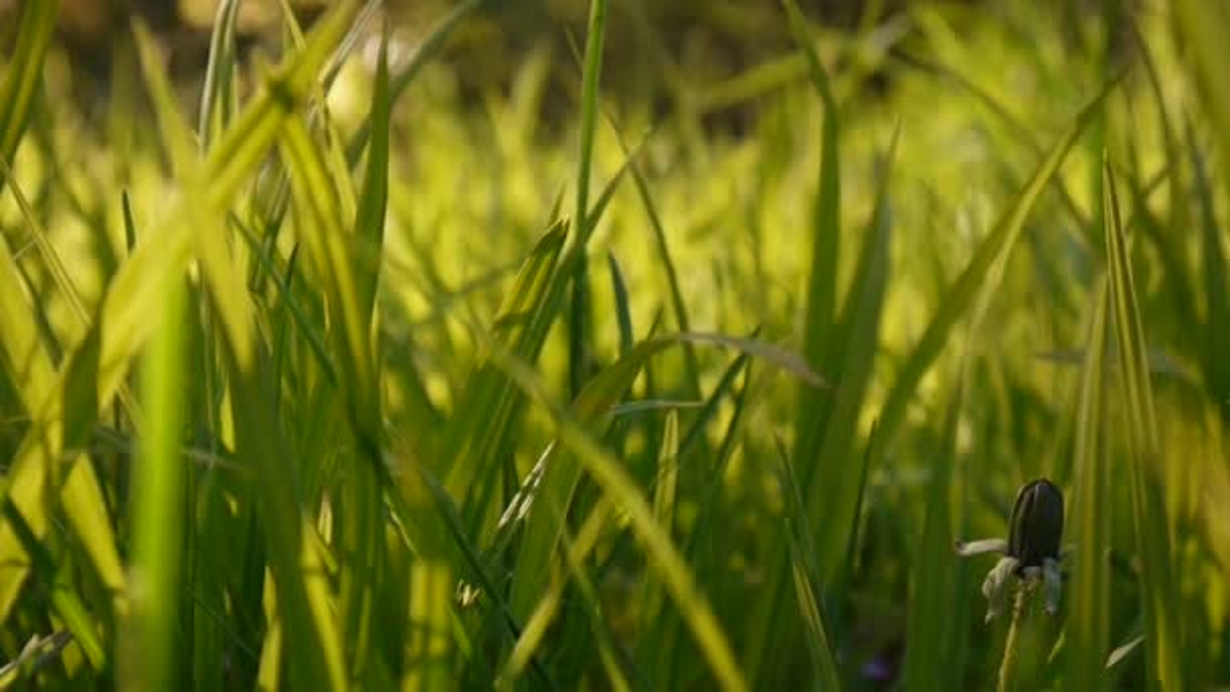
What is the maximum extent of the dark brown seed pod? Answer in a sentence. The physical length of the dark brown seed pod comes to roughly 1.8 cm.
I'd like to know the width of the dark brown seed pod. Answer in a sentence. The breadth of the dark brown seed pod is about 0.9 cm.
